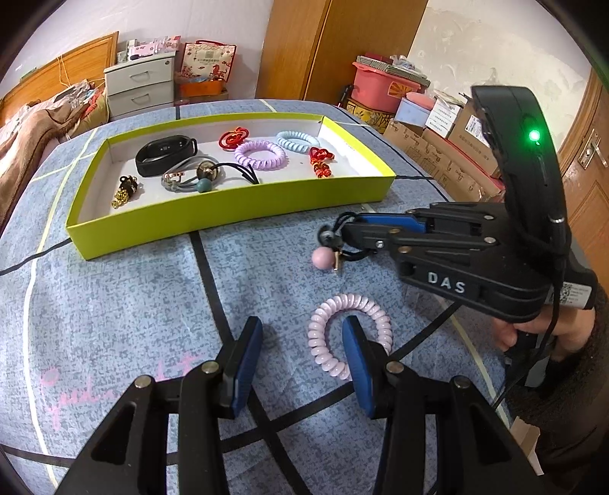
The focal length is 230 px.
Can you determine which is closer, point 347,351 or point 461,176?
point 347,351

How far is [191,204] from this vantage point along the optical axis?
0.431ft

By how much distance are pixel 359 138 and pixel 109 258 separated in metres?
0.359

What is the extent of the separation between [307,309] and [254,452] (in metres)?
0.086

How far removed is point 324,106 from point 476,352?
0.480m

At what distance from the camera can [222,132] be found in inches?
8.96

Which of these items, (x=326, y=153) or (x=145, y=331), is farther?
(x=326, y=153)

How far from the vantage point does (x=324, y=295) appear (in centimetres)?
14.6

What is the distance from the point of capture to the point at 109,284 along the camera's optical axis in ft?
0.369

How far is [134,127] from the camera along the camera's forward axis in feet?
0.780

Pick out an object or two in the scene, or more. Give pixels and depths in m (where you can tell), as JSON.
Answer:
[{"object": "green box", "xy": [228, 213], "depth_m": 0.154}, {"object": "pink coil bracelet", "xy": [317, 334]}, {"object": "worktop", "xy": [133, 305], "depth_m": 0.111}, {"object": "pink-bead hair tie", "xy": [322, 258]}]

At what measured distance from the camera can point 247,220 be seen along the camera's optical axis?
16.8 centimetres

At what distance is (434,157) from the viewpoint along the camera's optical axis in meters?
0.575

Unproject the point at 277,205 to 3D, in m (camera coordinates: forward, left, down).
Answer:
(0.167, 0.017, -0.041)

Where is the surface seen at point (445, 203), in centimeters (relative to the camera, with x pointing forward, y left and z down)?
(15.9, -11.7, -4.7)

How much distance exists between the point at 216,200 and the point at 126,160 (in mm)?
161

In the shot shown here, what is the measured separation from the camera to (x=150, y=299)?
0.116 m

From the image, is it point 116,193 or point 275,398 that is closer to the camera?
point 275,398
